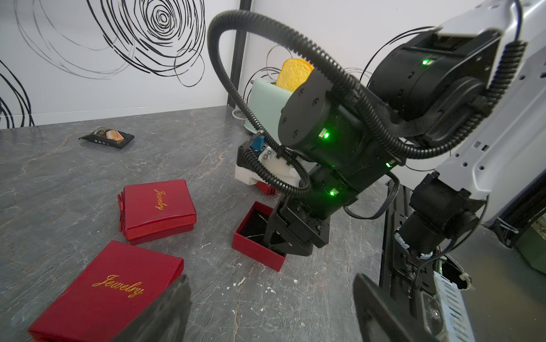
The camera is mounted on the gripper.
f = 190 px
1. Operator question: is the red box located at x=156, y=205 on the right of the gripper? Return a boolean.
False
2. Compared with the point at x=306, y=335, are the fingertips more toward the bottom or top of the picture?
Top
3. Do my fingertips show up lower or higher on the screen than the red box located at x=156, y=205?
Lower
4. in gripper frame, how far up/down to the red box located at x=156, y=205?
Down by 0.075 m
